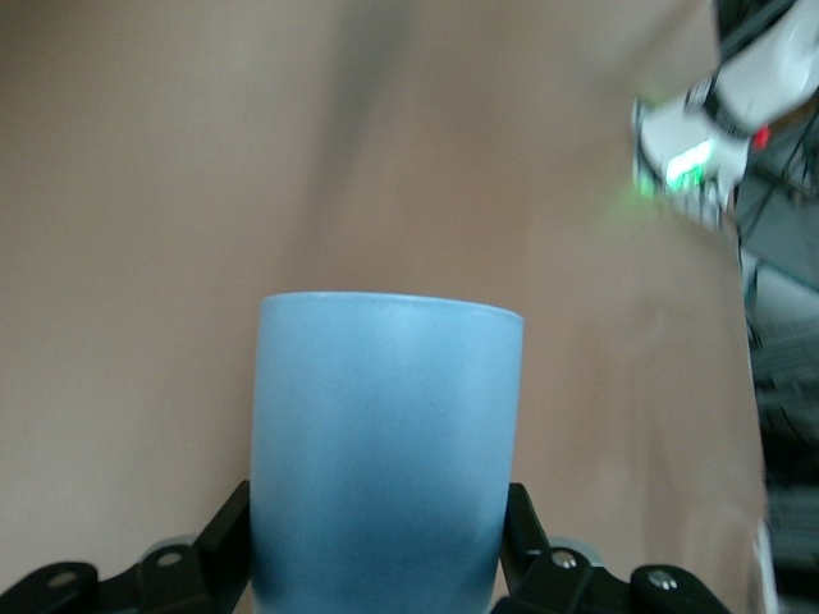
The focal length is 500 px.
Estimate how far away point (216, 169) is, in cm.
52.8
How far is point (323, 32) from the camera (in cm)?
65.2
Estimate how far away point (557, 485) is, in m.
0.58
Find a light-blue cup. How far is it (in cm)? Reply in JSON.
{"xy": [385, 412], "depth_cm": 10.7}
